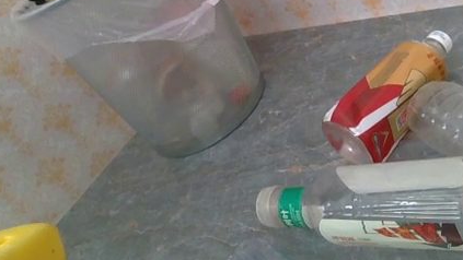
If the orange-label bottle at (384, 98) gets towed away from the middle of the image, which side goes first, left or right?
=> right
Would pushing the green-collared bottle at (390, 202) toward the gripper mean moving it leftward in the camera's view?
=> yes
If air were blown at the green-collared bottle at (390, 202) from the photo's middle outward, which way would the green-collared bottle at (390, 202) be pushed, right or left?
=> right
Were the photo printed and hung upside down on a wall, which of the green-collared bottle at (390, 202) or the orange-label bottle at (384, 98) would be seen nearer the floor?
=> the orange-label bottle
